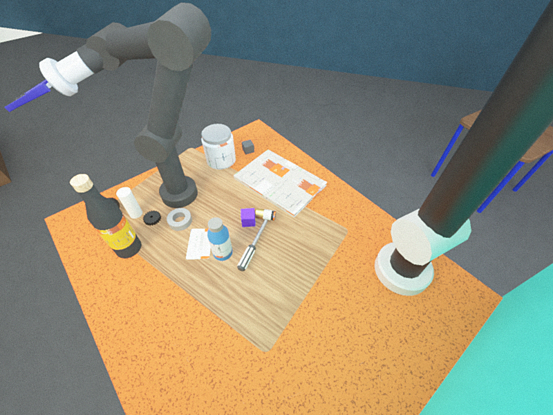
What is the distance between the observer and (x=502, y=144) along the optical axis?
0.350 metres

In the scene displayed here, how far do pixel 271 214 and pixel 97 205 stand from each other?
378mm

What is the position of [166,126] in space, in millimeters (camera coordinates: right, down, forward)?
(-227, -167, 599)

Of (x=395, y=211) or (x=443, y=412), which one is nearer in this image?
(x=443, y=412)

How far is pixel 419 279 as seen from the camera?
0.620 meters

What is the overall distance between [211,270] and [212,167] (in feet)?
1.111

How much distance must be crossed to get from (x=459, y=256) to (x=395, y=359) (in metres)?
1.395

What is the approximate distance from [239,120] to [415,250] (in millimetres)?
2234

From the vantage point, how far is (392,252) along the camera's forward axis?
0.641 metres

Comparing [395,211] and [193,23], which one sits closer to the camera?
[193,23]

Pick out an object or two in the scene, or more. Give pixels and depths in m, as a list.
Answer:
- book (280, 182): 0.830 m
- bottle (107, 218): 0.582 m
- cube (248, 217): 0.722 m

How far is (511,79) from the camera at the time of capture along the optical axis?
0.316 meters

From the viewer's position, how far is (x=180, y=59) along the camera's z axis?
0.464 meters

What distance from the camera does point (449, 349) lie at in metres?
0.564

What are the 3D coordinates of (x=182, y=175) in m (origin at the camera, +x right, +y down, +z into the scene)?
(-0.240, -0.082, 0.745)

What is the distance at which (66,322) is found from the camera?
1.430 meters

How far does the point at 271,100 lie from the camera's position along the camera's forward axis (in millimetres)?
2728

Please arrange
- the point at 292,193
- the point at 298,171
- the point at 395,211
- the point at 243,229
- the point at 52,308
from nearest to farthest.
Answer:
the point at 243,229, the point at 292,193, the point at 298,171, the point at 52,308, the point at 395,211
